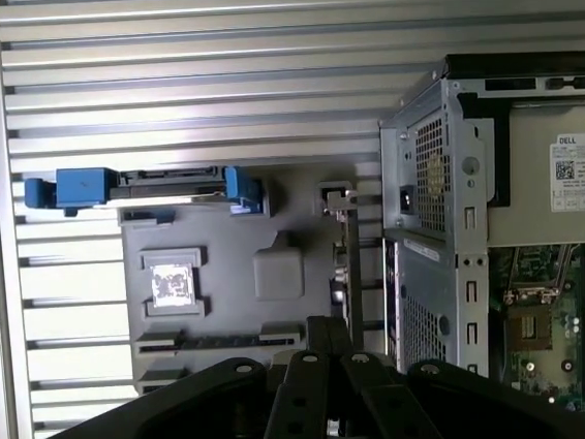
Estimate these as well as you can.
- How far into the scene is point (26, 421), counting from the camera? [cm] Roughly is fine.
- Around 39 cm.
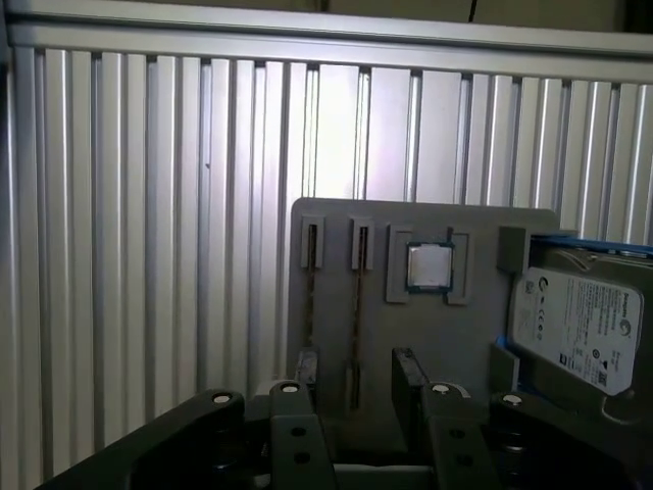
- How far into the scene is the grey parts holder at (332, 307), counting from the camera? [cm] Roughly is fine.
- Around 31 cm.
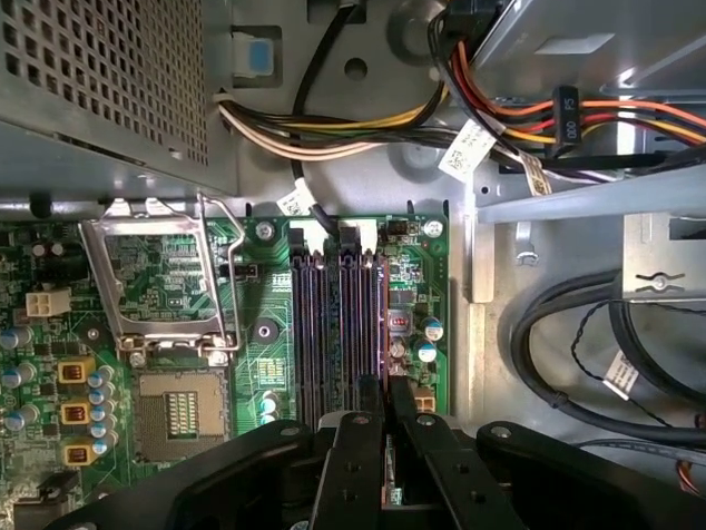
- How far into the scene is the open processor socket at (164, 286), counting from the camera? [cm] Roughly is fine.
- Around 19 cm.
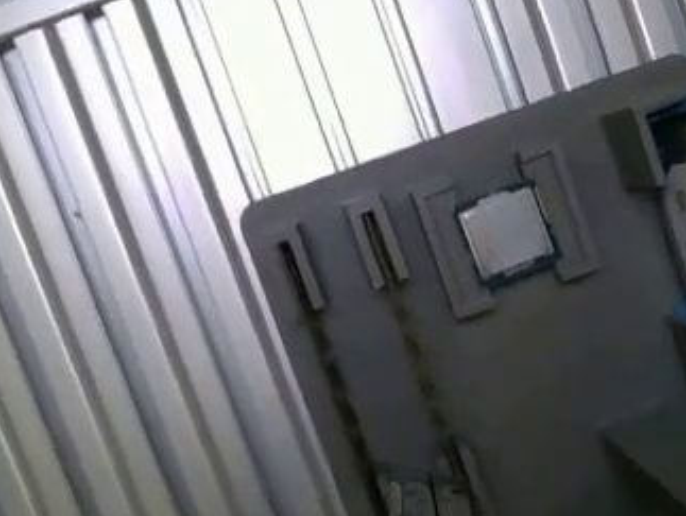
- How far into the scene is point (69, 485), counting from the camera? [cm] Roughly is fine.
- Around 37 cm.
